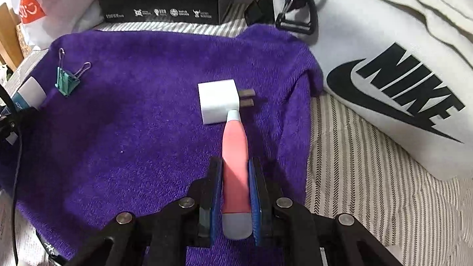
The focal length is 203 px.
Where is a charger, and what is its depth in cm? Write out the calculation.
Pixel: (218, 102)
Opposite edges: (199, 104), (251, 97)
Apparent size = √((251 - 199)² + (104 - 97)²) = 52 px
True size ≈ 4.1 cm
Depth = focal length · true size / apparent size = 203 · 4.1 / 52 = 16.0 cm
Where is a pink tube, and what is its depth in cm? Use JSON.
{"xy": [235, 162], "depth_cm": 12.0}
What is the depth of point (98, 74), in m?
0.195
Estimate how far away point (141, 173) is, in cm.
13.6
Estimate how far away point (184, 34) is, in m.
0.184
